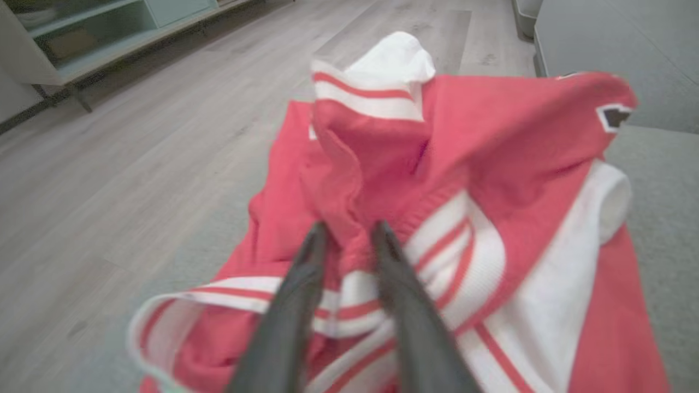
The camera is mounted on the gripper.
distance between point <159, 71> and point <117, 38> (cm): 24.8
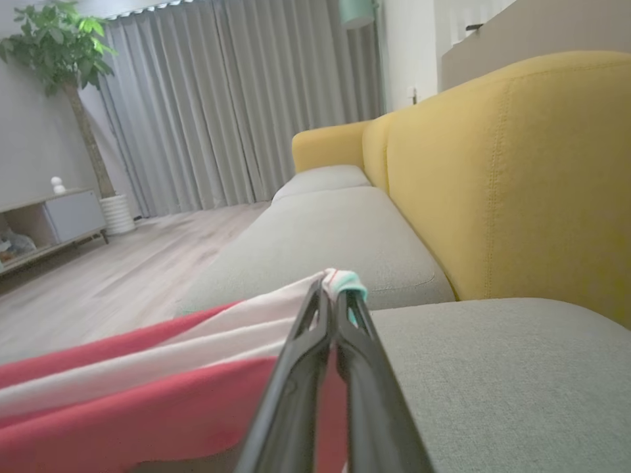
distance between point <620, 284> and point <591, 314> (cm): 19.7
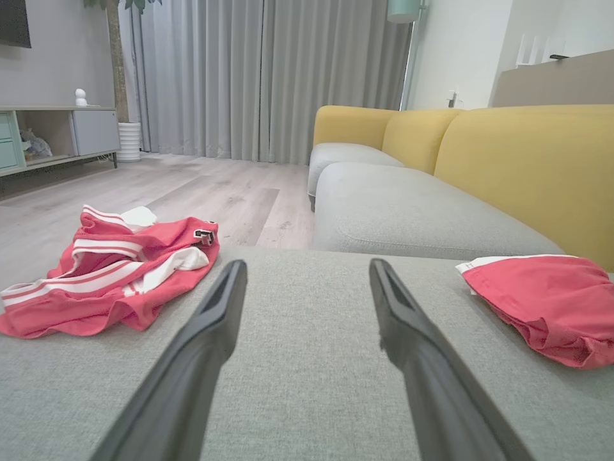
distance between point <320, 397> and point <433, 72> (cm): 300.6
